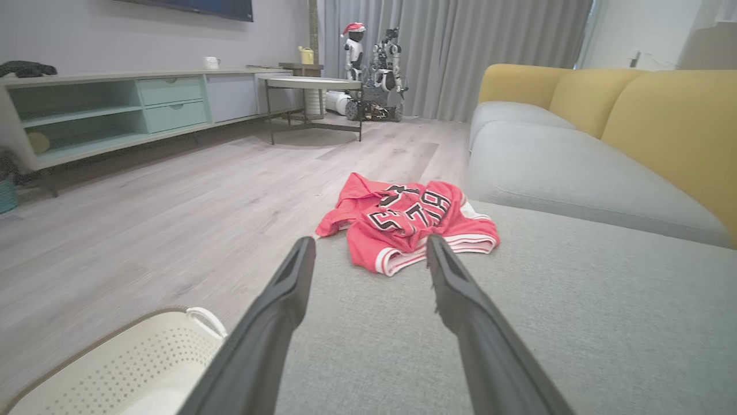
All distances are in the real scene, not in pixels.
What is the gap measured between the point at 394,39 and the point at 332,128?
1542 mm

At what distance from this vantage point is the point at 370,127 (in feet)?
9.822

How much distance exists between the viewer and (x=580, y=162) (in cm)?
81.3

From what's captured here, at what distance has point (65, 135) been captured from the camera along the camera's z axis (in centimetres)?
141.4

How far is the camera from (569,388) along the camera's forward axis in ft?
0.714

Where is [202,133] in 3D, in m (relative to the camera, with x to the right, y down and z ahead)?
(-1.430, -0.749, 2.386)

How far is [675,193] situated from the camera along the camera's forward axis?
26.74 inches

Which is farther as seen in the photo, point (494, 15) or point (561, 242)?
point (494, 15)

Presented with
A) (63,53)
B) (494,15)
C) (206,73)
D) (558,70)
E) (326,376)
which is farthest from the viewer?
(494,15)

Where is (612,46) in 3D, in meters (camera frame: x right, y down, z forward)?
(1.965, -1.402, 2.161)

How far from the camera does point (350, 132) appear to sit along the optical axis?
2.678 m

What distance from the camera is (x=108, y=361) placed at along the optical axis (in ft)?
1.583

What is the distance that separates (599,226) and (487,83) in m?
2.711

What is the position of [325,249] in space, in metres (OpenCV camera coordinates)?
(-0.060, 0.041, 0.388)

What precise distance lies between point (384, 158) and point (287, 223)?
106.2 centimetres

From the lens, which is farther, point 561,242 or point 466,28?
point 466,28

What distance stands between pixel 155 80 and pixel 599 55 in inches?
134.69

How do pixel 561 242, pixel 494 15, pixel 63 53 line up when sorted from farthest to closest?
pixel 494 15
pixel 63 53
pixel 561 242

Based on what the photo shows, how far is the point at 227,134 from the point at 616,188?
259.4 centimetres

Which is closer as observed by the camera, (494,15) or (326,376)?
(326,376)

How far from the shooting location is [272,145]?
6.995 feet

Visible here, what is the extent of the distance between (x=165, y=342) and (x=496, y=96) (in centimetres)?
302.9

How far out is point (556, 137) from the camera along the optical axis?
1132mm
